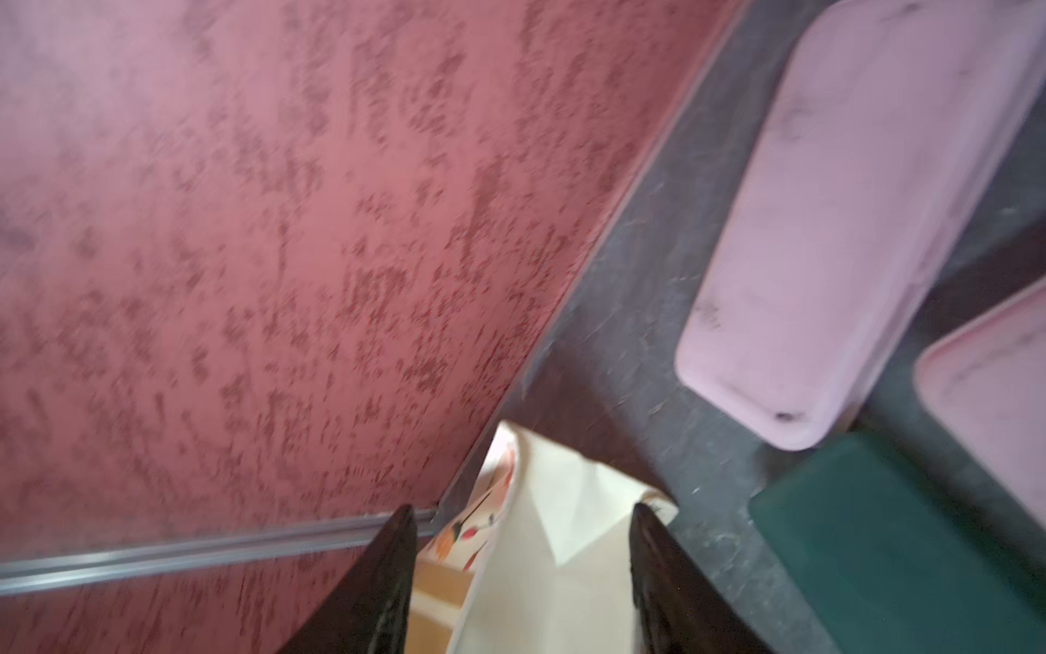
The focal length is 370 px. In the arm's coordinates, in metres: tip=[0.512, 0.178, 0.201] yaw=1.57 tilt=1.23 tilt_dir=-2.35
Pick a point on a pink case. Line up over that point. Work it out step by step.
Pink case: at (849, 226)
Where the gripper would land: (844, 488)
Gap right in the image ~ 0.022 m
Gap up in the image ~ 0.113 m
Image right, in the arm's axes = (cos(yaw), sin(yaw)) = (cos(1.57), sin(1.57)) = (0.001, 1.000)
Image up, in the arm's axes = (-sin(yaw), cos(yaw)) = (-1.000, 0.001)
Move = gap right * image right + gap up * image up = 0.022 * (0.001, 1.000) + 0.113 * (-1.000, 0.001) = (-0.113, 0.022) m
New position = tip + move = (0.512, 0.178) + (-0.113, 0.022) = (0.399, 0.200) m
Distance to move = sqrt((-0.113)**2 + 0.022**2) = 0.115 m
Lined up before the move (within 0.02 m)? 0.115 >= 0.02, so no
